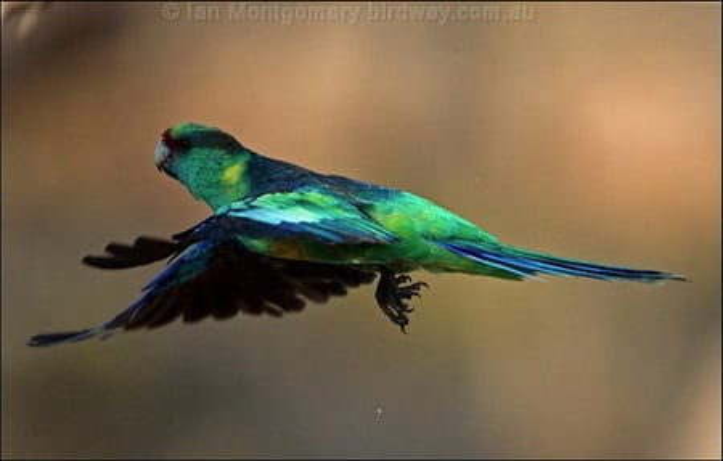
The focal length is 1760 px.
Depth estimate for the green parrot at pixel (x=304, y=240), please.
100.9 cm.
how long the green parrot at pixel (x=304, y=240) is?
36.0 cm.
